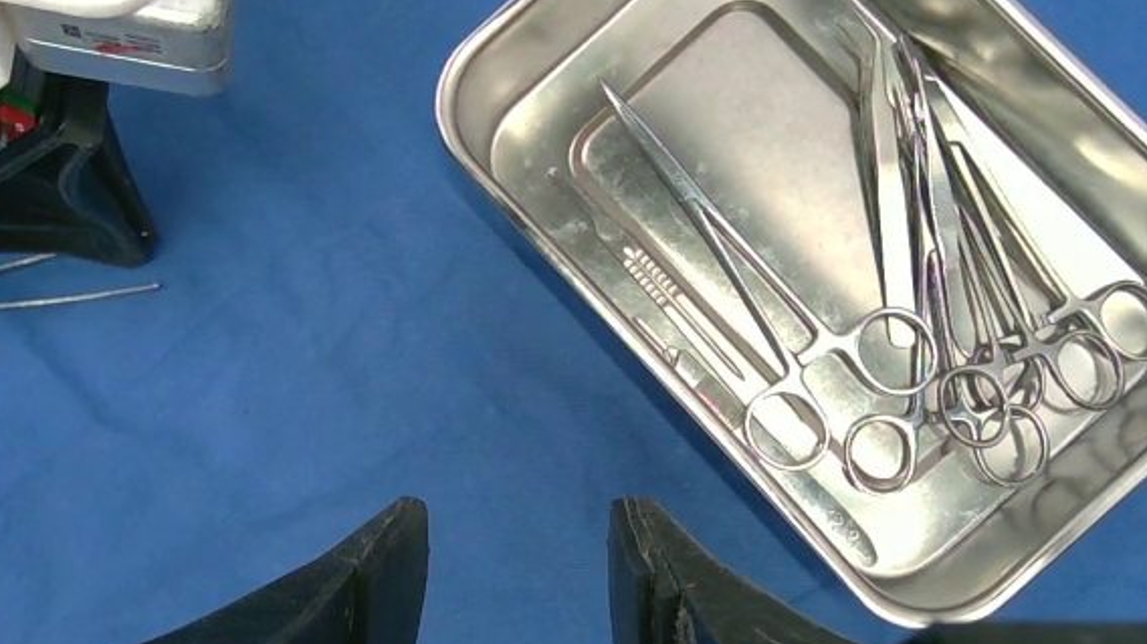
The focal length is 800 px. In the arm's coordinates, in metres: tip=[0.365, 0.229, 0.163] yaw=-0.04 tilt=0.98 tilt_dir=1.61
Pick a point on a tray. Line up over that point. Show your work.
Tray: at (707, 29)
Where the gripper would land: (572, 504)
Offset right in the image ≈ 0.051 m
Offset up in the image ≈ 0.174 m
Image right, in the arm's axes = (cos(yaw), sin(yaw)) = (cos(-0.04), sin(-0.04)) = (0.999, -0.040)
Image up, in the arm's axes = (-sin(yaw), cos(yaw)) = (0.040, 0.999)
Move = offset right * image right + offset up * image up = 0.051 * (0.999, -0.040) + 0.174 * (0.040, 0.999) = (0.058, 0.172) m
Goal = tip + move = (0.365, 0.229) + (0.058, 0.172) = (0.423, 0.401) m
Length of the move = sqrt(0.058^2 + 0.172^2) = 0.182 m
Lined up before the move (within 0.02 m)? 0.182 >= 0.02, so no
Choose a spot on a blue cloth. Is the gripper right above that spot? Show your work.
Blue cloth: at (352, 344)
Where the gripper would land: (572, 504)
Offset right in the image ≈ -0.081 m
Offset up in the image ≈ 0.060 m
Image right, in the arm's axes = (cos(yaw), sin(yaw)) = (cos(-0.04), sin(-0.04)) = (0.999, -0.040)
Image up, in the arm's axes = (-sin(yaw), cos(yaw)) = (0.040, 0.999)
Move = offset right * image right + offset up * image up = -0.081 * (0.999, -0.040) + 0.060 * (0.040, 0.999) = (-0.079, 0.063) m
Goal = tip + move = (0.365, 0.229) + (-0.079, 0.063) = (0.286, 0.292) m
Length of the move = sqrt((-0.079)^2 + 0.063^2) = 0.101 m
Lined up (within 0.02 m)? 0.101 >= 0.02, so no
